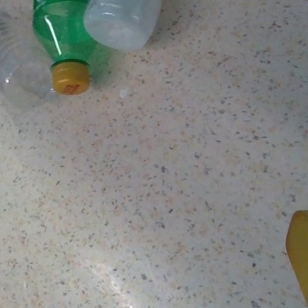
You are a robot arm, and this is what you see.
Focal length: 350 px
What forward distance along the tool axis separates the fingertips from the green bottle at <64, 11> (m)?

About 0.209 metres along the axis.

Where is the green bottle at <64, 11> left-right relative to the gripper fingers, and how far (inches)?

My estimate is 1.5 inches to the left.

